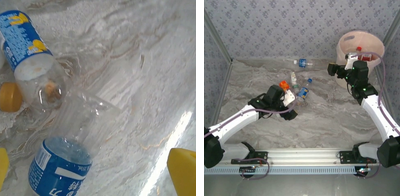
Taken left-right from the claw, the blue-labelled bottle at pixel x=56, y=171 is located 3.1 centimeters to the left.
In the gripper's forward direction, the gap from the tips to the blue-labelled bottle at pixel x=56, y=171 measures 4.5 centimeters.
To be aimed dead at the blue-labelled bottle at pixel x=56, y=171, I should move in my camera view down.
